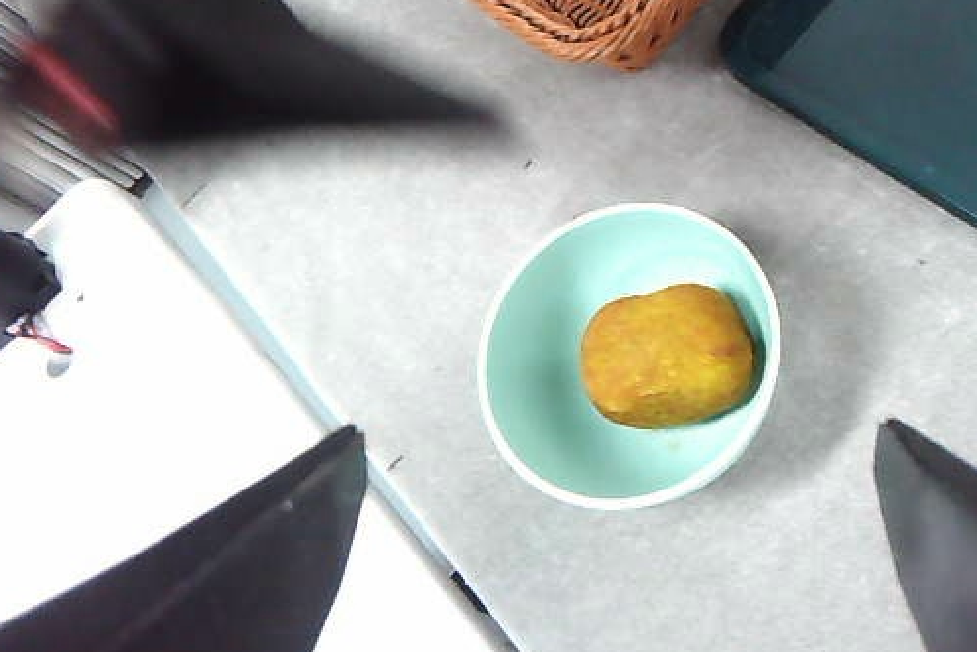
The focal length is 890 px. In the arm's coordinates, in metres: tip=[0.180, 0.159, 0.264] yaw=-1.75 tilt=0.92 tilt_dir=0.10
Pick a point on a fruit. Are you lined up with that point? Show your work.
Fruit: at (668, 353)
Spot straight below the gripper: (844, 626)
Offset right in the picture ≈ -0.049 m
Offset up in the picture ≈ 0.092 m
Picture right, in the arm's axes = (cos(yaw), sin(yaw)) = (cos(-1.75), sin(-1.75)) = (-0.178, -0.984)
Picture up, in the arm's axes = (-sin(yaw), cos(yaw)) = (0.984, -0.178)
Move = offset right × picture right + offset up × picture up = -0.049 × (-0.178, -0.984) + 0.092 × (0.984, -0.178) = (0.099, 0.032) m
New position = tip + move = (0.180, 0.159) + (0.099, 0.032) = (0.279, 0.191) m
Length of the move = √(0.099² + 0.032²) = 0.104 m
Lined up (within 0.02 m)? 0.104 ≥ 0.02, so no
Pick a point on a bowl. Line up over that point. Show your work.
Bowl: at (615, 251)
Spot straight below the gripper: (844, 626)
Offset right in the picture ≈ -0.075 m
Offset up in the picture ≈ 0.146 m
Picture right, in the arm's axes = (cos(yaw), sin(yaw)) = (cos(-1.75), sin(-1.75)) = (-0.178, -0.984)
Picture up, in the arm's axes = (-sin(yaw), cos(yaw)) = (0.984, -0.178)
Move = offset right × picture right + offset up × picture up = -0.075 × (-0.178, -0.984) + 0.146 × (0.984, -0.178) = (0.157, 0.048) m
New position = tip + move = (0.180, 0.159) + (0.157, 0.048) = (0.337, 0.207) m
Length of the move = √(0.157² + 0.048²) = 0.164 m
Already lined up (within 0.02 m)? 0.164 ≥ 0.02, so no
